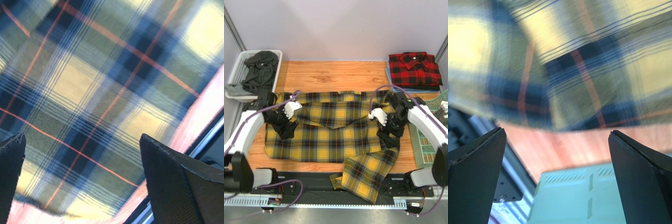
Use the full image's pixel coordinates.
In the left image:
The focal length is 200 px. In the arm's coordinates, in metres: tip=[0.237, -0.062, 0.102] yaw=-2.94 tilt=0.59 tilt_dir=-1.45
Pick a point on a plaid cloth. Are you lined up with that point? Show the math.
Plaid cloth: pixel (77, 88)
Going straight down, the gripper lands at: (78, 107)
Gap right in the picture ≈ -0.001 m
Gap up in the picture ≈ 0.023 m
Picture right, in the arm's axes = (cos(yaw), sin(yaw)) = (cos(-2.94), sin(-2.94)) = (-0.980, -0.200)
Picture up, in the arm's axes = (-sin(yaw), cos(yaw)) = (0.200, -0.980)
Move = gap right × picture right + gap up × picture up = -0.001 × (-0.980, -0.200) + 0.023 × (0.200, -0.980) = (0.006, -0.022) m
Target = tip + move = (0.237, -0.062) + (0.006, -0.022) = (0.243, -0.084) m
Length of the move = √(0.006² + (-0.022)²) = 0.023 m
Lined up (within 0.02 m)? 0.023 ≥ 0.02, so no
